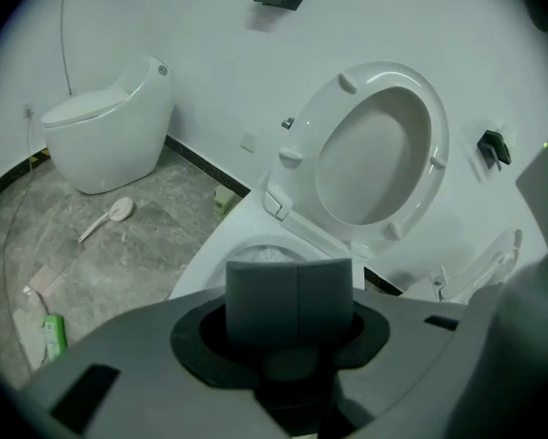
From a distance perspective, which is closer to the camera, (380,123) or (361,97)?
(361,97)

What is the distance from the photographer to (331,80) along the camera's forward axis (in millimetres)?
197

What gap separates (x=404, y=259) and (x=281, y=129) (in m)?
1.038

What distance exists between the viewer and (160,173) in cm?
74.5

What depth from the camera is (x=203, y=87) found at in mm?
578

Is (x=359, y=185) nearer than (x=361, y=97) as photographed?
No

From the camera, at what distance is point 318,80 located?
0.417 meters

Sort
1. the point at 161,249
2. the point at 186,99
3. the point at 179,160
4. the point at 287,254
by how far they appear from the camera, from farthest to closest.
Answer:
1. the point at 179,160
2. the point at 186,99
3. the point at 161,249
4. the point at 287,254

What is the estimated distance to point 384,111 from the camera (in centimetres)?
21.8

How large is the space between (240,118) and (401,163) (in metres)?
0.711

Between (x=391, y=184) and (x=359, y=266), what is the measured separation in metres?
0.235

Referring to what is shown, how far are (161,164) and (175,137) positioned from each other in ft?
0.766

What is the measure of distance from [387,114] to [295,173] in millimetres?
256

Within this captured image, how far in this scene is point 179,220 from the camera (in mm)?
637

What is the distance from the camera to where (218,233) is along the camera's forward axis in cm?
25.5

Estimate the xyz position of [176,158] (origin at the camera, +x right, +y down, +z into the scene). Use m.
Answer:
(-0.711, -0.435, 0.881)

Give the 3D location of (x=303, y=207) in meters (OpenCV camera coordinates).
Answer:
(0.068, -0.028, 0.325)

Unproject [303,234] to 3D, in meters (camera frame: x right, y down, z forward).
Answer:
(0.069, 0.036, 0.333)

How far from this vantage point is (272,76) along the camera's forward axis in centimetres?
46.4

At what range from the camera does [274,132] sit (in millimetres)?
615

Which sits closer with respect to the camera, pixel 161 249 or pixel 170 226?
pixel 161 249

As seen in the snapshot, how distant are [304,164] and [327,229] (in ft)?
0.514

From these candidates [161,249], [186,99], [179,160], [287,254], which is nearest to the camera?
[287,254]
